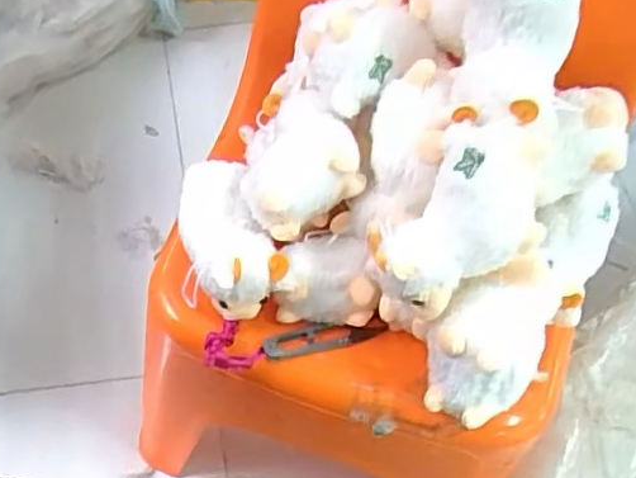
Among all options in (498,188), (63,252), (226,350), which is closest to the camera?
(498,188)

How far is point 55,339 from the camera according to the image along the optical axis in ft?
3.140

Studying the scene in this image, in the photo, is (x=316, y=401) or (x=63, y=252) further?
(x=63, y=252)

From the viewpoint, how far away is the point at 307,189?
494mm

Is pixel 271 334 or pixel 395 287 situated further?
pixel 271 334

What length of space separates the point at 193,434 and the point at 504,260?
1.200 ft

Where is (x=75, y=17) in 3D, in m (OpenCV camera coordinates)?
(-0.340, -0.306, 0.990)

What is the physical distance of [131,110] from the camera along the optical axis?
1064 mm

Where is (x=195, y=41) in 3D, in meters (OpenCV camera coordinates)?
(-0.196, -0.303, 1.137)

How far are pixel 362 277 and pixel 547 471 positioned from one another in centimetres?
24.3

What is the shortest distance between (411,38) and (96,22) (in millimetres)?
699

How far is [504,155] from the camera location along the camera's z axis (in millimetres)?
454

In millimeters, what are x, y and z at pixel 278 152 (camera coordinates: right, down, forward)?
(-31, -60, 521)

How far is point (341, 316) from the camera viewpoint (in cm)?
54.2

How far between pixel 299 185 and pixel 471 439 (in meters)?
0.219

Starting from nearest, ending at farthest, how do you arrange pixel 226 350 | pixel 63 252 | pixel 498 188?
pixel 498 188 < pixel 226 350 < pixel 63 252

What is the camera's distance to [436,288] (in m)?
0.463

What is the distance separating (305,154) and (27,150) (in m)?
0.631

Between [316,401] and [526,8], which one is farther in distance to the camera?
[316,401]

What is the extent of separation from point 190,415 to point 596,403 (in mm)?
351

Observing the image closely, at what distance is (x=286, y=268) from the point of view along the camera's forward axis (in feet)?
1.667

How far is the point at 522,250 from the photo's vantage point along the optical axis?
0.470 metres

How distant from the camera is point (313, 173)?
0.496 m
